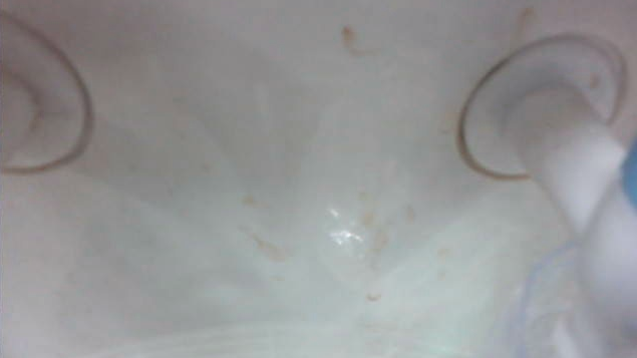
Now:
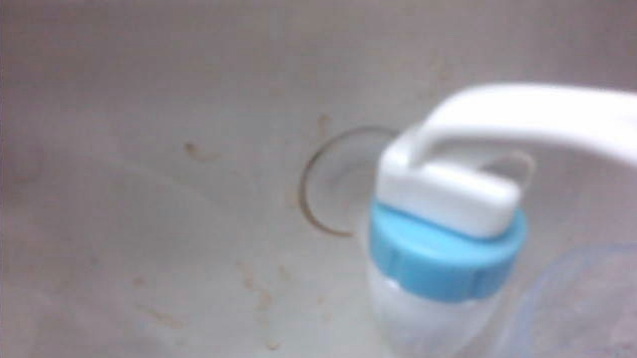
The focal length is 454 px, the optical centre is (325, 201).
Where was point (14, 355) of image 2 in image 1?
[97, 265]
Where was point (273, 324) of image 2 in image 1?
[381, 271]
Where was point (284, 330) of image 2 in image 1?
[391, 280]
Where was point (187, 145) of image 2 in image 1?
[345, 30]
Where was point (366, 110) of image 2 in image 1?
[584, 10]
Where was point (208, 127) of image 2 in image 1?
[377, 7]
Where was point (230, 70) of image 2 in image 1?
out of view
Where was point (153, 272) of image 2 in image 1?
[267, 191]
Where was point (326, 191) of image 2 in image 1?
[494, 117]
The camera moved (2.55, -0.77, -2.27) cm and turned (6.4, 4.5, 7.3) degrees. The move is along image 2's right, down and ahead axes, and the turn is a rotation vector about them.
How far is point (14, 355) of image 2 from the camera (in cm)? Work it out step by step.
Same point in image 1: (97, 265)
Lens distortion: small
Corrected for the turn = (97, 265) rotated by (-6.4, -4.5, -7.3) degrees = (58, 355)
Disparity in x = 58 - 14 = 44 px
Pixels from centre = 58 - 325 = -267 px
Depth = (focal length * move right - pixels from centre * move ahead) / disparity = (454 * 2.55 - (-267) * (-2.27)) / 44 = (1157.7 - 606.09) / 44 = 551.61 / 44 = 12.5 cm
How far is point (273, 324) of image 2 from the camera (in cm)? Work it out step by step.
Same point in image 1: (381, 271)
Lens distortion: small
Corrected for the turn = (381, 271) rotated by (-6.4, -4.5, -7.3) degrees = (358, 318)
Disparity in x = 358 - 273 = 85 px
Pixels from centre = 358 - 325 = 33 px
Depth = (focal length * move right - pixels from centre * move ahead) / disparity = (454 * 2.55 - 33 * (-2.27)) / 85 = (1157.7 - (-74.91)) / 85 = 1232.61 / 85 = 14.5 cm
